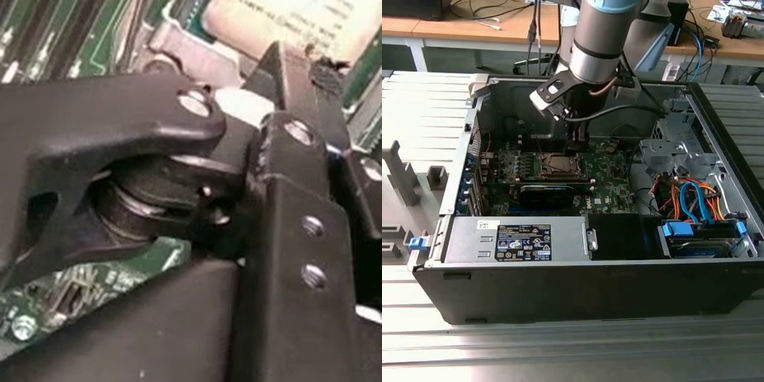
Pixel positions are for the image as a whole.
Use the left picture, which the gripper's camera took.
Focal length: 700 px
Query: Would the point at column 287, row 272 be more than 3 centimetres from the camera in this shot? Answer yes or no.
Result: Yes.
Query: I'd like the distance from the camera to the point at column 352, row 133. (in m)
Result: 0.198 metres.
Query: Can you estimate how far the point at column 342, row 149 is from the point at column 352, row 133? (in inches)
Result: 2.8 inches.
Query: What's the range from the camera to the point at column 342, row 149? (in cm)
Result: 13.1 centimetres.
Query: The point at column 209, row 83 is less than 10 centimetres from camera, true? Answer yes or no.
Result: No.
